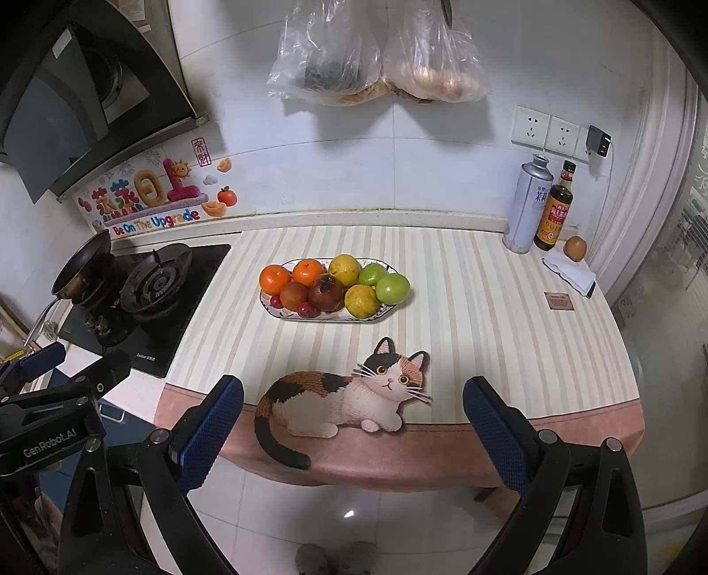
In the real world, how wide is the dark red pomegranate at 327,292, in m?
About 0.058 m, judging by the image.
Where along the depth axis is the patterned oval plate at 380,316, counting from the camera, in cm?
Estimated at 47.6 cm.
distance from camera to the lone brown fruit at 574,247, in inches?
Estimated at 20.7 in.
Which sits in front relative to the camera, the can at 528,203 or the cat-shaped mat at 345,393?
That's the cat-shaped mat.
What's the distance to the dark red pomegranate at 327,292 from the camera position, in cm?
It's 46.3 cm away.
